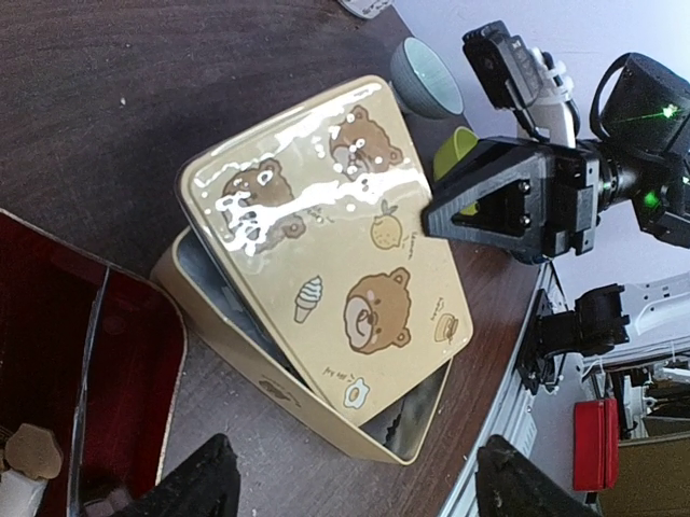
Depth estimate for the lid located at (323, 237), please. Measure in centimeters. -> 17.1 cm
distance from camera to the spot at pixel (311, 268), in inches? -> 6.8 in
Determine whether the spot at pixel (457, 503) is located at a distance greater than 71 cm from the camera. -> No
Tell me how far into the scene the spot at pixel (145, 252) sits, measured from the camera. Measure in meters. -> 0.179 m
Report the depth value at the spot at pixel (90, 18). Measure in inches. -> 6.7 in
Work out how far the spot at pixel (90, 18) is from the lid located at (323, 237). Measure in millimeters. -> 242 mm
